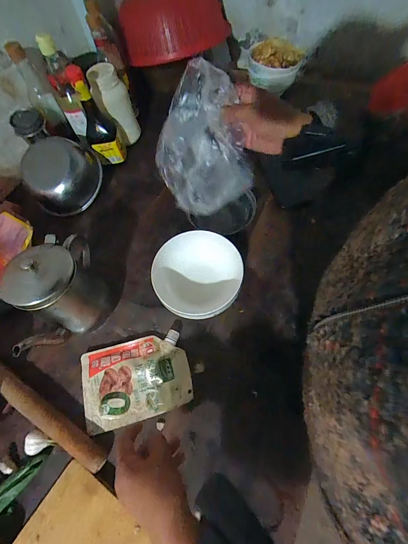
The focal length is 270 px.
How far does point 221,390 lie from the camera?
17.21 inches

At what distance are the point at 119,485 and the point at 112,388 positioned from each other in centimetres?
18.3

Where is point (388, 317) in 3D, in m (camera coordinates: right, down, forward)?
(0.090, 0.022, 0.132)

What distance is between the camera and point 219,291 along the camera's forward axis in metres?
0.505

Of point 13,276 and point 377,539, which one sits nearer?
point 377,539

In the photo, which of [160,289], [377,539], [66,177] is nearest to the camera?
[377,539]

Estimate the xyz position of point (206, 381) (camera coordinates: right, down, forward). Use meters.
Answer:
(0.003, 0.181, 0.443)

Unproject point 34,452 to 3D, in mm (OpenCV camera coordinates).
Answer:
(-254, 271, 403)

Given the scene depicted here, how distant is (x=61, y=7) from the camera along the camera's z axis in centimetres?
70.4

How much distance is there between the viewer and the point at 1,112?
0.614 metres

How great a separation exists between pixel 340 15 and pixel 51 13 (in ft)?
3.152

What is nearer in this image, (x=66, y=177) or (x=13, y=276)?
(x=13, y=276)

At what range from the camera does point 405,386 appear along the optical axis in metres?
0.111

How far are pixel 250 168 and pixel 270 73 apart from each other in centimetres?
59.1

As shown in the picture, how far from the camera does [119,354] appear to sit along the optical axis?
0.465 m

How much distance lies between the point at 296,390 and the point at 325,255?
0.897ft

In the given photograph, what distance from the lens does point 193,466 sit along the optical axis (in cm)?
38.7

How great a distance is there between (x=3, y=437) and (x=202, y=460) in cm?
31.4

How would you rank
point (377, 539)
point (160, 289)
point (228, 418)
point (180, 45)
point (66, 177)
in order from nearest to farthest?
point (377, 539) → point (228, 418) → point (160, 289) → point (66, 177) → point (180, 45)

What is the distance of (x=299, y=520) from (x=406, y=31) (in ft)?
4.114

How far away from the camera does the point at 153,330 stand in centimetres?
48.6

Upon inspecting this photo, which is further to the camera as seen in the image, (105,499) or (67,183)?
(67,183)

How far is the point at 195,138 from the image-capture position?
0.357 metres
